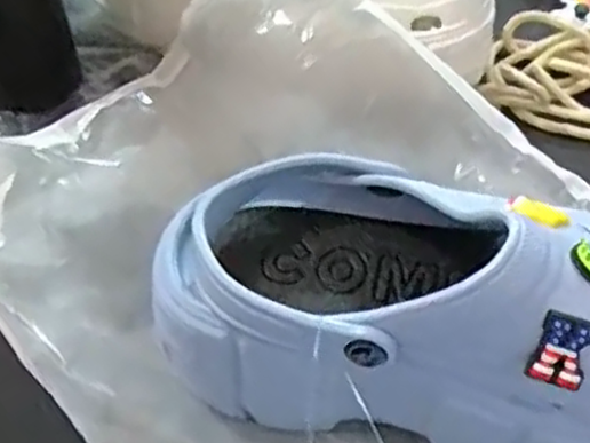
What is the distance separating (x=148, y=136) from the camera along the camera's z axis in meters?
0.454

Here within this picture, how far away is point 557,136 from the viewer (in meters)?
0.487

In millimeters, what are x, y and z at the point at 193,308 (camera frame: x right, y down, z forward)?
(-38, 33, 333)

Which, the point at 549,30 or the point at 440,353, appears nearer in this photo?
the point at 440,353

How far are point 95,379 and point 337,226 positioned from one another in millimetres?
119

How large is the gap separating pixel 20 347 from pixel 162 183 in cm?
12.6

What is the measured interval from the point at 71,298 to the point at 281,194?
10.6 centimetres

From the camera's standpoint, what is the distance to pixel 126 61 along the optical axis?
526mm

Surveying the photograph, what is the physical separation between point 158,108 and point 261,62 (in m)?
0.069

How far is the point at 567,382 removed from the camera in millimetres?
287

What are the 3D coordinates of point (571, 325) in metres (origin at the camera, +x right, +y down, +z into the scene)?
(0.095, 0.036, 0.283)

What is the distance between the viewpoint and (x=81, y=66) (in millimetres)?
543

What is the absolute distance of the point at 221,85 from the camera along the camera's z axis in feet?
1.448

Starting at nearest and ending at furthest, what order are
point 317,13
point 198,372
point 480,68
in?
point 198,372 < point 317,13 < point 480,68

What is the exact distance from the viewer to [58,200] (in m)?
0.419

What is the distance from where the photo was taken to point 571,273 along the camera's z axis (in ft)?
0.952

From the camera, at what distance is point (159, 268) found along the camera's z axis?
1.160ft

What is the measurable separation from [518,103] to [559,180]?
87 millimetres

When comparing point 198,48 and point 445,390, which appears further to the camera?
point 198,48

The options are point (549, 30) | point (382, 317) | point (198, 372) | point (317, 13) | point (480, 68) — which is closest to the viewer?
point (382, 317)

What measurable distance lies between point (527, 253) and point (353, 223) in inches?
4.23

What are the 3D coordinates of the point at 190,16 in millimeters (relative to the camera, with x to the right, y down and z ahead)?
(-57, -112, 460)

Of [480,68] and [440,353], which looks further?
[480,68]
